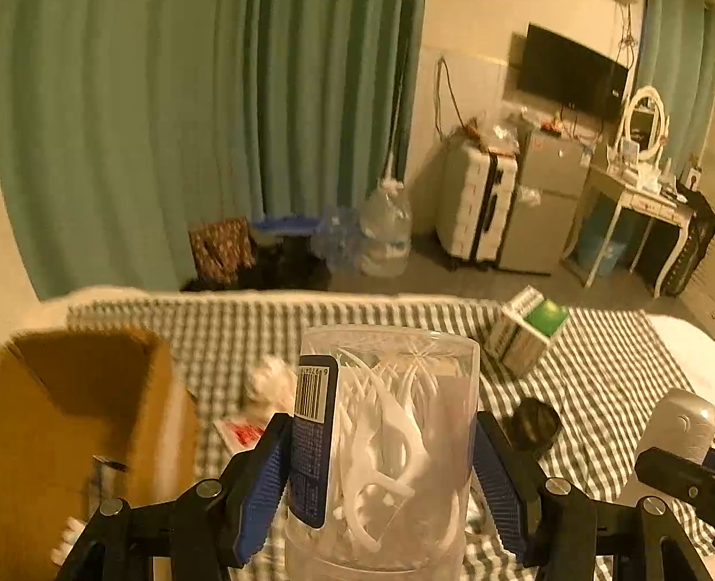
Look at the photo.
Operator: Judging by depth only, is point <114, 351> nearer to the viewer than point <225, 263>?
Robot: Yes.
Operator: Please tell me the depth of point <491, 234> as seen from the camera. Give it in m.
Robot: It's about 1.64 m away.
Operator: Taking 4 m as the threshold, is point <239, 182> beyond it from the camera?
Robot: No.
Operator: Give the depth of point <314, 142> relative to the camera. Give it in m.
Robot: The depth is 1.82 m.
Operator: If you measured from the camera, how much farther would point <437, 52> be than point <329, 433>? Give it in m.
Robot: It's 1.40 m deeper.
Operator: what is distance between point <314, 142> and point <225, 263>
Give it in m.
Robot: About 0.84 m.
